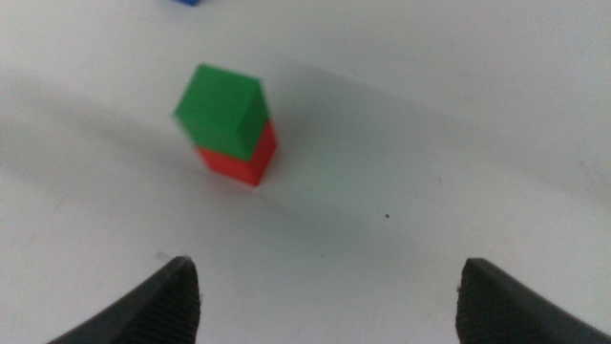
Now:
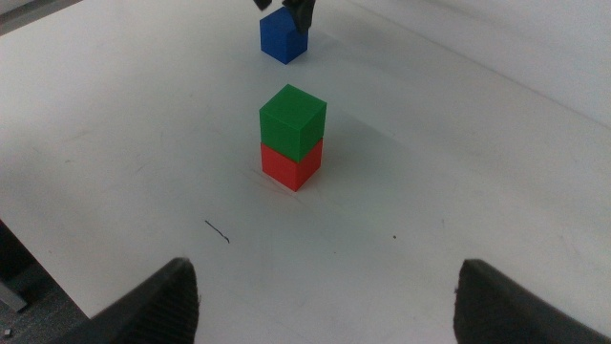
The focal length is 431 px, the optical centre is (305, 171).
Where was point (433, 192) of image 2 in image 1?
[422, 142]
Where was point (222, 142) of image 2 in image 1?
[151, 143]
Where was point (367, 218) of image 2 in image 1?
[349, 199]
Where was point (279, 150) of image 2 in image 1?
[218, 150]
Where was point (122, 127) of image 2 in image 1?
[21, 153]
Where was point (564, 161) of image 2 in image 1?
[569, 59]
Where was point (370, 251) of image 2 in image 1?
[362, 242]
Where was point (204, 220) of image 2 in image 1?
[153, 254]
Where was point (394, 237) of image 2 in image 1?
[386, 216]
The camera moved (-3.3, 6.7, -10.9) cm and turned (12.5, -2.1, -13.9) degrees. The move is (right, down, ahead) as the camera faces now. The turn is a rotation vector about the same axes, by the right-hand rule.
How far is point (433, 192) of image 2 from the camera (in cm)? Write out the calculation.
In image 1: (422, 142)
Lens distortion: small
Corrected for the turn = (422, 142) rotated by (-12.5, 2.1, 13.9) degrees = (433, 268)
Shift in y = 268 − 192 = 76 px
Pixels from centre = 268 − 171 = 97 px
Depth = (focal length × move down − pixels from centre × move ahead) ÷ shift = (431 × 6.7 − 97 × (-10.9)) ÷ 76 = (2887.7 − (-1057.3)) ÷ 76 = 3945 ÷ 76 = 51.9 cm
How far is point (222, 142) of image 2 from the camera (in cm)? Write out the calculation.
In image 1: (151, 143)
Lens distortion: small
Corrected for the turn = (151, 143) rotated by (-12.5, 2.1, 13.9) degrees = (168, 202)
Shift in y = 202 − 142 = 60 px
Pixels from centre = 202 − 171 = 31 px
Depth = (focal length × move down − pixels from centre × move ahead) ÷ shift = (431 × 6.7 − 31 × (-10.9)) ÷ 60 = (2887.7 − (-337.9)) ÷ 60 = 3225.6 ÷ 60 = 53.8 cm
